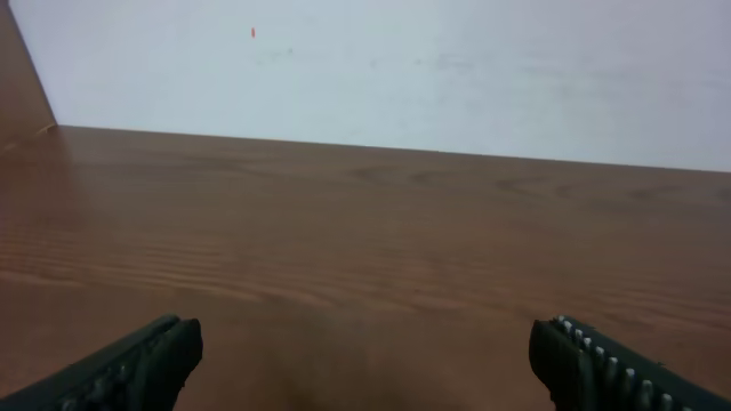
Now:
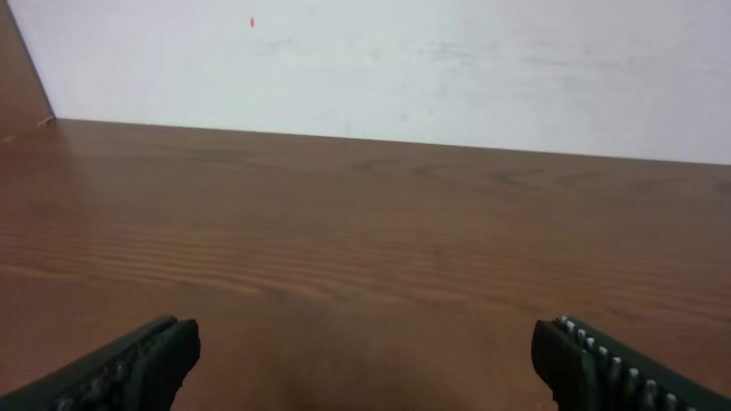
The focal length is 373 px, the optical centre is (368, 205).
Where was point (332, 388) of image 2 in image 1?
[332, 394]
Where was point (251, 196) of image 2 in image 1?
[252, 203]
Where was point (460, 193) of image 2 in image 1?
[459, 201]
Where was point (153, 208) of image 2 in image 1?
[154, 214]
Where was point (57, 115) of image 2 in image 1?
[59, 122]
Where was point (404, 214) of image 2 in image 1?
[404, 221]
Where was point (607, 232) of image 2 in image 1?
[604, 240]
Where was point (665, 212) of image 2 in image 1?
[662, 221]
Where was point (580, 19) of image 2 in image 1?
[577, 31]
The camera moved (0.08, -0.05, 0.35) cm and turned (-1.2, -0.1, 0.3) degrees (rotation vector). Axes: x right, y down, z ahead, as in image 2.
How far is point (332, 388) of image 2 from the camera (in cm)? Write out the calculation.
Same point in image 1: (332, 394)
Lens distortion: small
Without the rotation = (332, 394) rotated by (1.2, 0.1, -0.3) degrees = (334, 384)
Parallax in y = 384 - 388 = -4 px, too small to triangulate
Depth ≈ 25.0 cm
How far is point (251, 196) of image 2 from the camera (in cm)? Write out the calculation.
Same point in image 1: (252, 203)
Lens distortion: small
Without the rotation = (252, 203) rotated by (1.2, 0.1, -0.3) degrees = (253, 196)
Parallax in x = 253 - 251 = 2 px, too small to triangulate
Depth ≈ 44.5 cm
